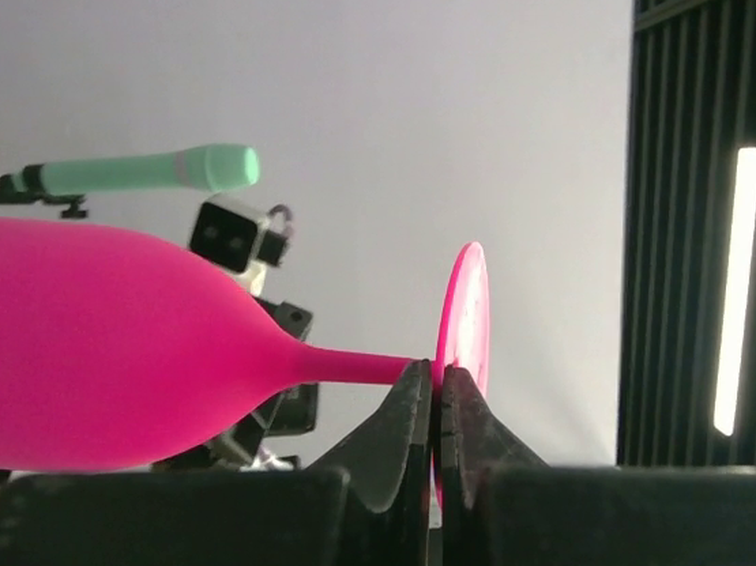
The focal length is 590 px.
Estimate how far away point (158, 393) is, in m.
0.138
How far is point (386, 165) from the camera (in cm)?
84.5
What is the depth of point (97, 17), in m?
0.742
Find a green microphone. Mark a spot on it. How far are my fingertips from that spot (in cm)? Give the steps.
Where the fingertips would meet: at (430, 366), depth ≈ 14.9 cm
Green microphone: at (211, 169), depth ≈ 54.2 cm
Forward = object depth - fingertip depth = 54.2 - 14.9 = 39.3 cm
Right of the fingertips ≈ -21.0 cm
Down from the fingertips ≈ -13.3 cm
Distance = √(forward² + right² + down²) = √(39.3² + (-21.0)² + (-13.3)²) = 46.5 cm
